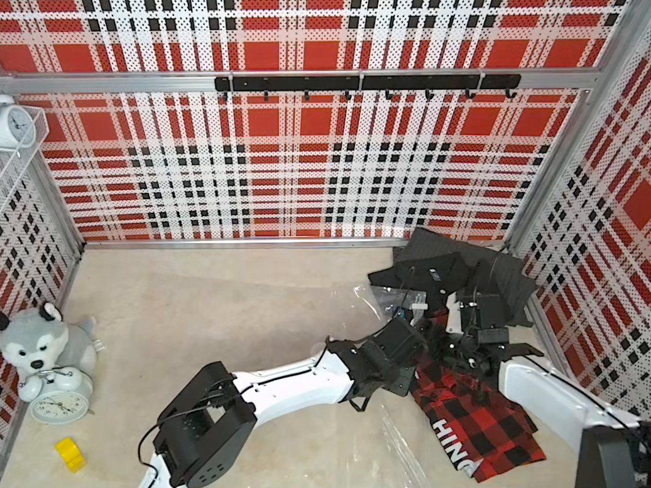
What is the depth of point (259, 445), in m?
0.879
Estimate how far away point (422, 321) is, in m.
0.842
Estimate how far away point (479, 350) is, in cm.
69.0
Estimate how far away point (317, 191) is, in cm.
118.2
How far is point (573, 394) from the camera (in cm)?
53.5
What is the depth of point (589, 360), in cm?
99.3
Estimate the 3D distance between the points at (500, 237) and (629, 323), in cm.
45.1
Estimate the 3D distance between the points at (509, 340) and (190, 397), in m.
0.496
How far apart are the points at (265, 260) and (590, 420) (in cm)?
83.4
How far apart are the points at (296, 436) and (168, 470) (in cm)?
39.3
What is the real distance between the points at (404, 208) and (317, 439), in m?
0.665
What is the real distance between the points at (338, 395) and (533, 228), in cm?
86.3
